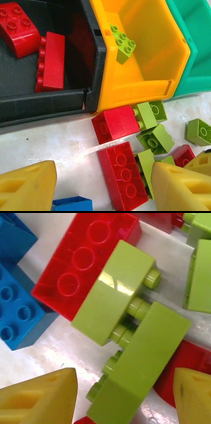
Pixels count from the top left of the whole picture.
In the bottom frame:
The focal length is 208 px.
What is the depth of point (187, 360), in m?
0.099
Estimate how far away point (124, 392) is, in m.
0.097
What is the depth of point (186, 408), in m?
0.076
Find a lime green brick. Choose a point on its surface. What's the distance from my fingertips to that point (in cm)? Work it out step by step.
Where the fingertips would meet: pixel (125, 377), depth ≈ 9.3 cm
Lime green brick: pixel (140, 355), depth ≈ 9.5 cm
Ahead = object depth − fingertip depth = 9.5 − 9.3 = 0.2 cm
Right of the fingertips ≈ 0.7 cm
Down from the fingertips ≈ -1.0 cm
Straight-line distance = √(ahead² + right² + down²) = √(0.2² + 0.7² + (-1.0)²) = 1.2 cm
